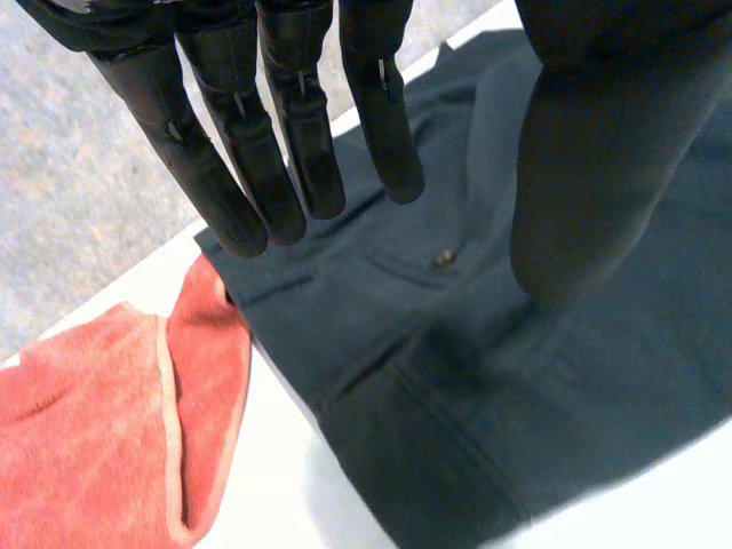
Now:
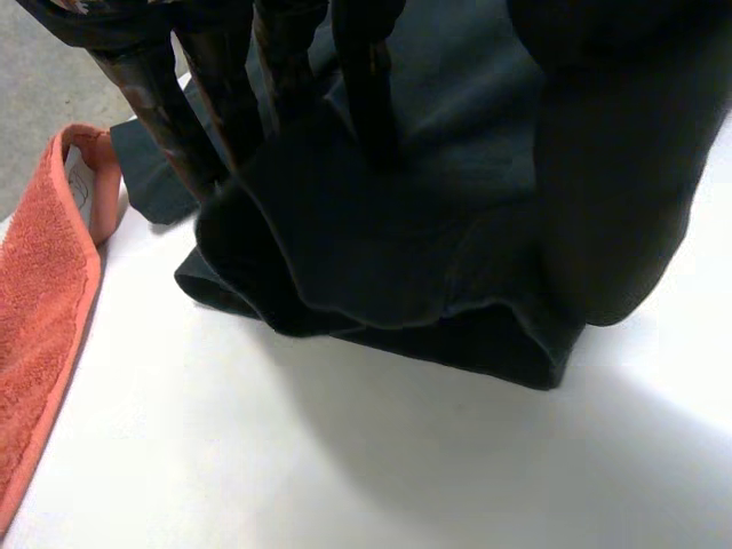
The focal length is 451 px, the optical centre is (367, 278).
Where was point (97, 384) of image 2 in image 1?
[275, 396]
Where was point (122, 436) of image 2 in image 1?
[304, 432]
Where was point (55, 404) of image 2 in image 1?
[240, 409]
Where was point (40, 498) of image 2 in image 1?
[246, 472]
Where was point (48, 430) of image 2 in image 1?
[238, 427]
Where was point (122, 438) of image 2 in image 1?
[304, 434]
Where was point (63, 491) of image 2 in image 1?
[263, 468]
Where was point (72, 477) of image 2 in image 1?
[268, 459]
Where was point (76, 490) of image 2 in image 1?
[273, 467]
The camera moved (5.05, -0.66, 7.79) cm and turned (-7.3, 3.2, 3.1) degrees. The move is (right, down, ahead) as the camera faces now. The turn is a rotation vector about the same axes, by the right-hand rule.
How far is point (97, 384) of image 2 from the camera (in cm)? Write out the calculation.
In image 1: (275, 396)
Lens distortion: small
Corrected for the turn = (275, 396) rotated by (7.3, -3.2, -3.1) degrees = (256, 343)
Parallax in x = 256 − 97 = 159 px
Pixels from centre = 256 − 367 = -111 px
Depth = (focal length × move right − pixels from centre × move ahead) ÷ parallax = (451 × 5.05 − (-111) × 7.79) ÷ 159 = (2277.55 − (-864.69)) ÷ 159 = 3142.24 ÷ 159 = 19.8 cm
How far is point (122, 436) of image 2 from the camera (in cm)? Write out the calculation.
In image 1: (304, 432)
Lens distortion: small
Corrected for the turn = (304, 432) rotated by (7.3, -3.2, -3.1) degrees = (287, 375)
Parallax in x = 287 − 122 = 165 px
Pixels from centre = 287 − 367 = -80 px
Depth = (focal length × move right − pixels from centre × move ahead) ÷ parallax = (451 × 5.05 − (-80) × 7.79) ÷ 165 = (2277.55 − (-623.2)) ÷ 165 = 2900.75 ÷ 165 = 17.6 cm
